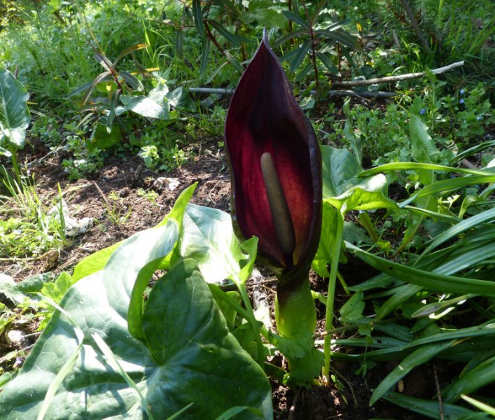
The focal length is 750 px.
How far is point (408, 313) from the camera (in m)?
0.869
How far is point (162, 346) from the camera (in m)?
0.701
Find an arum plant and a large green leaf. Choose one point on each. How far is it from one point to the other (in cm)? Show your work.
Arum plant: pixel (278, 197), depth ≈ 77.9 cm
Large green leaf: pixel (197, 352), depth ≈ 69.4 cm
Gap across the image ≈ 16.4 cm
Depth gap = 77.9 - 69.4 = 8.5 cm
Total distance = √(gap across the image² + depth gap²) = √(16.4² + 8.5²) = 18.5 cm
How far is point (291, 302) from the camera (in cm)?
81.5
